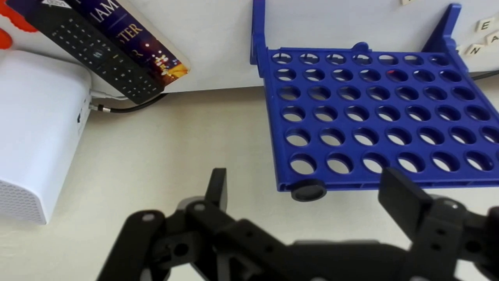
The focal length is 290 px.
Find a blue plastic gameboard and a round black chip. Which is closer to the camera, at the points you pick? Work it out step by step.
Blue plastic gameboard: pixel (376, 124), depth ≈ 28.5 cm
Round black chip: pixel (309, 191), depth ≈ 23.5 cm
Depths: 23.5 < 28.5
Closer: round black chip
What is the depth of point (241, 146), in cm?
45.7
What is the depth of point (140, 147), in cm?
46.2
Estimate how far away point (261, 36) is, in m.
0.359
